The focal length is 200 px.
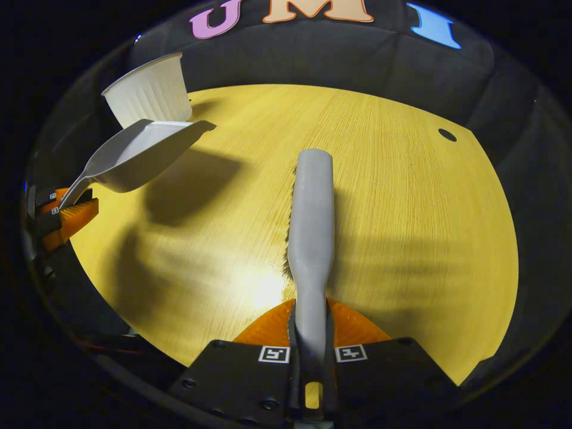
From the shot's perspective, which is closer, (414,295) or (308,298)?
(308,298)

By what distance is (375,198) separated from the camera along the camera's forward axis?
210 mm

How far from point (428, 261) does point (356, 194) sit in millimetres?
125

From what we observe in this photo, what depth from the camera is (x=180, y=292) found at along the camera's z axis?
0.17 metres

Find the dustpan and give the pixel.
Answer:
(136, 156)

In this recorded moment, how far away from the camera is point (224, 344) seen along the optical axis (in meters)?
0.07

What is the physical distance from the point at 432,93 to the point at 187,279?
688mm

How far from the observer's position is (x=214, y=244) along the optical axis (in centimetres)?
19.8

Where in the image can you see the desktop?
(405, 208)

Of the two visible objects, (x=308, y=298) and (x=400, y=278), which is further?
(x=400, y=278)

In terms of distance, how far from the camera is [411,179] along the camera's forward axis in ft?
0.73

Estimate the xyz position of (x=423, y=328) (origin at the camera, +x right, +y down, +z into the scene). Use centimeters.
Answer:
(13.5, 13.4, 12.3)

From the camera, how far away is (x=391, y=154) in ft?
0.81

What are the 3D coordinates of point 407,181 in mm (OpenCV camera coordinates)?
(163, -53, 220)

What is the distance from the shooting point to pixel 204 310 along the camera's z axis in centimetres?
16.1

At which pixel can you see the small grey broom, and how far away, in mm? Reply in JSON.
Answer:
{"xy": [310, 220], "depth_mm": 125}

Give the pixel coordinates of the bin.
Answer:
[148, 95]

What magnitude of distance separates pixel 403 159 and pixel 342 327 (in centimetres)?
27.1

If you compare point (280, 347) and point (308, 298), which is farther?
point (308, 298)

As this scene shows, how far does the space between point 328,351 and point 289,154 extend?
0.25m

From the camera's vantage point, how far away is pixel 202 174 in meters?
0.26
